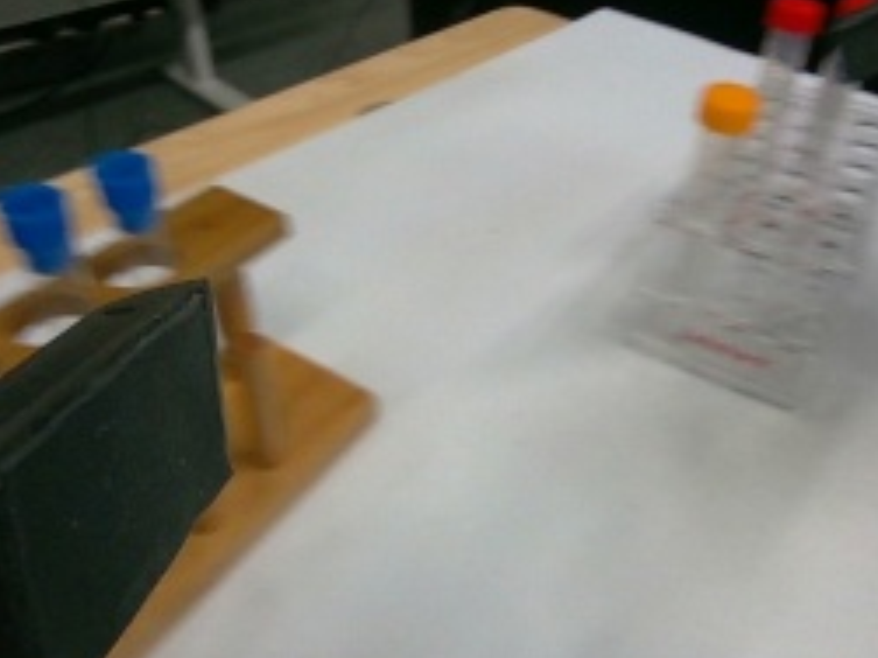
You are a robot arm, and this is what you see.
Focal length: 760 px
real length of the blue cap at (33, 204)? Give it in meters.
0.023 m.
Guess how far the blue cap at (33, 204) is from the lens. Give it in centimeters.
It's 19.2 cm away.
